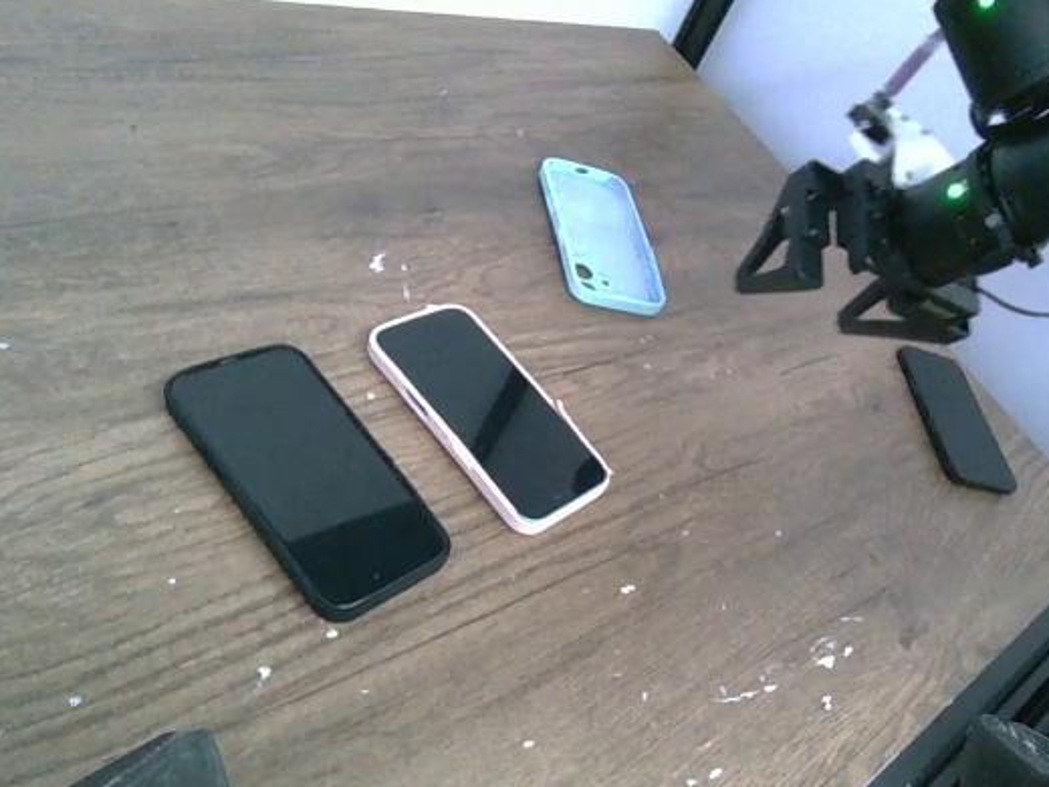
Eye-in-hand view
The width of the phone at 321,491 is 7.4 centimeters.
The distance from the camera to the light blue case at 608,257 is 59.2 centimeters.
